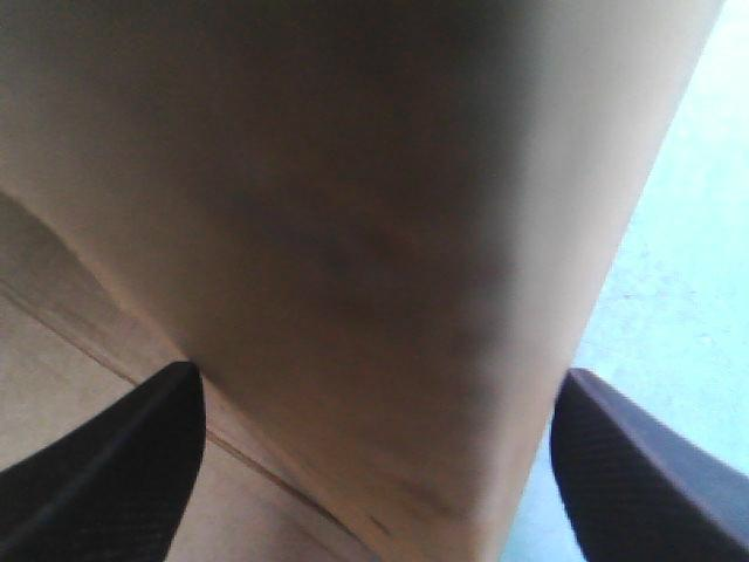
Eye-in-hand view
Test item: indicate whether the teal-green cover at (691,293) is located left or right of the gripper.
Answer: right
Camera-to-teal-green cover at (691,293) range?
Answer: 206 millimeters
